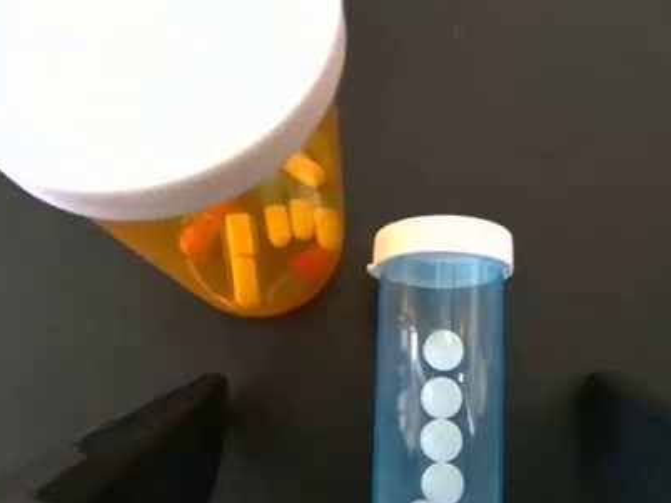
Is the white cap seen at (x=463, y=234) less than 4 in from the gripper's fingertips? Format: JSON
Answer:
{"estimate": true}
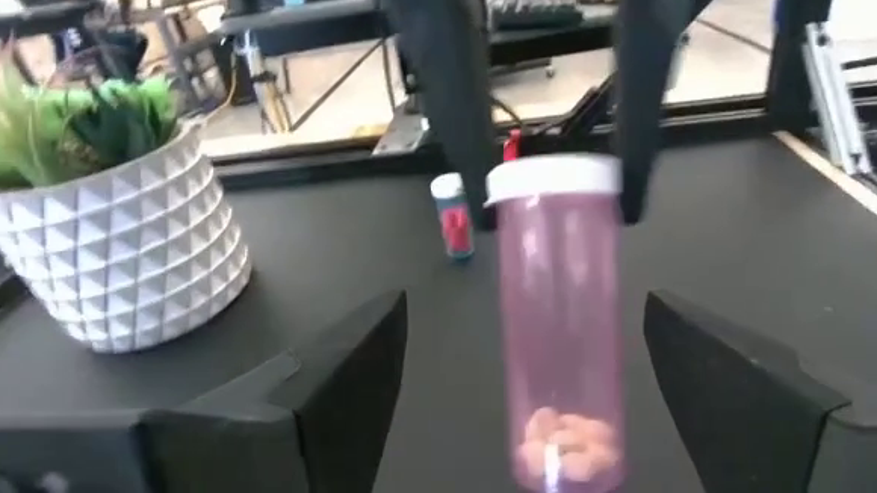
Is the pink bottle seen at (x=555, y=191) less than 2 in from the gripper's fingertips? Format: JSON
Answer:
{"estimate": true}
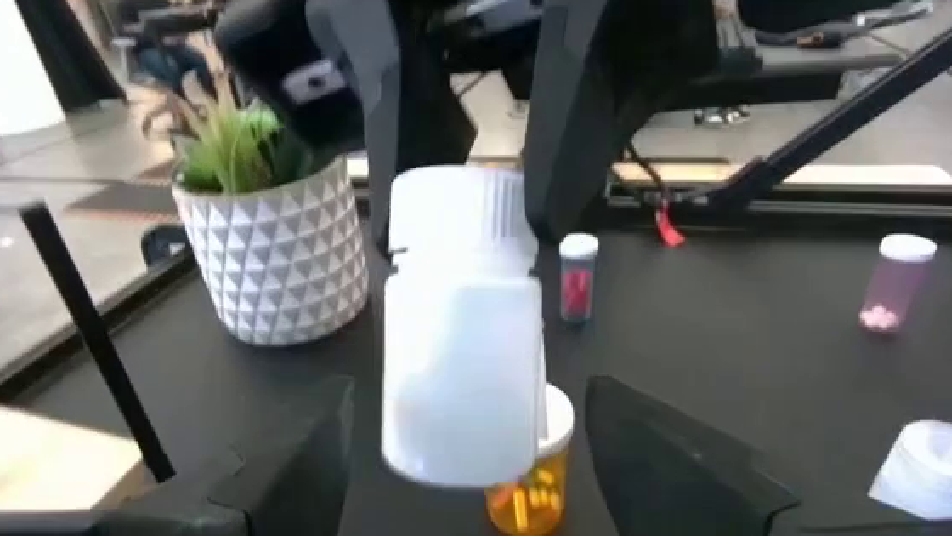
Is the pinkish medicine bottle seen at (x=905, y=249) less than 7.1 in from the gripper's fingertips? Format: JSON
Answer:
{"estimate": false}
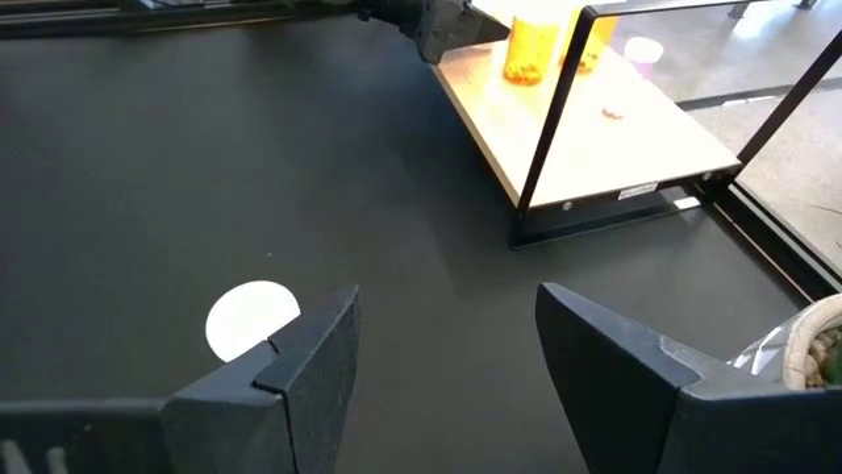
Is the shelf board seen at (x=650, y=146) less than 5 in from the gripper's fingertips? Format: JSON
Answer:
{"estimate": false}
